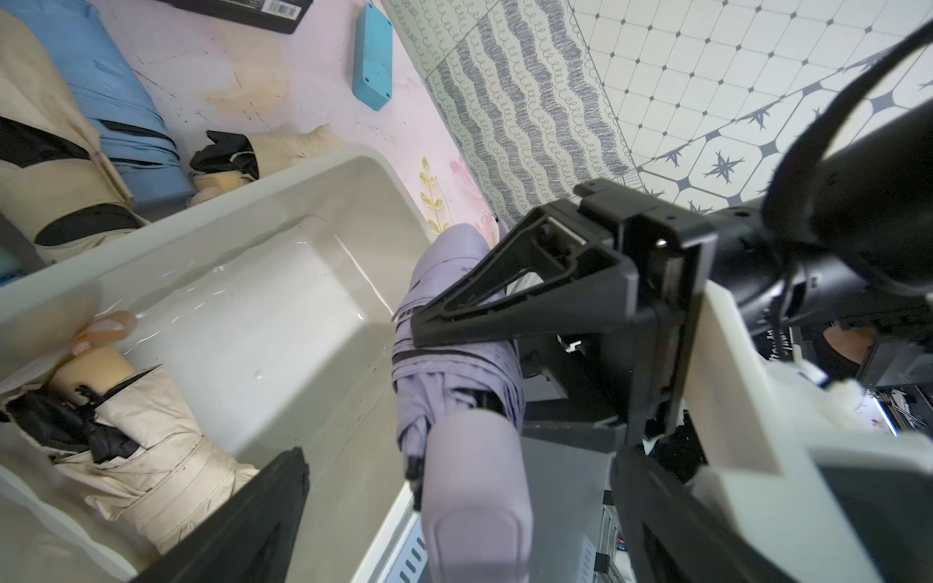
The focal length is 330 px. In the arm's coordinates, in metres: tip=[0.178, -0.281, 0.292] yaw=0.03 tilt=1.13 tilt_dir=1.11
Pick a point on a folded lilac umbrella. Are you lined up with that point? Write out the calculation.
Folded lilac umbrella: pixel (457, 384)
Going straight down, the gripper lands at: (460, 469)
Error right in the image ≈ 0.004 m
Error up in the image ≈ 0.024 m
Image right, in the arm's axes = (cos(yaw), sin(yaw)) = (cos(0.03), sin(0.03)) = (1.000, 0.030)
Image up, in the arm's axes = (-sin(yaw), cos(yaw)) = (-0.030, 1.000)
Move = error right × image right + error up × image up = 0.004 × (1.000, 0.030) + 0.024 × (-0.030, 1.000) = (0.003, 0.024) m
New position = tip + move = (0.178, -0.281) + (0.003, 0.024) = (0.181, -0.257) m
Distance to move = √(0.003² + 0.024²) = 0.024 m
Lined up (within 0.02 m)? 0.024 ≥ 0.02, so no
